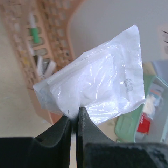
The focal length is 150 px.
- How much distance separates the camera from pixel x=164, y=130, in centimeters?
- around 61 cm
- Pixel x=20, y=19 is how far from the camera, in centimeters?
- around 30 cm
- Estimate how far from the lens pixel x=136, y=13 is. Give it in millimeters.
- around 230 mm
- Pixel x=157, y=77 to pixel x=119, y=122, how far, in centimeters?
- around 22 cm
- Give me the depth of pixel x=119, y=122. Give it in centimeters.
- around 52 cm
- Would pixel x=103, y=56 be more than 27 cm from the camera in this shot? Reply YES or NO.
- NO
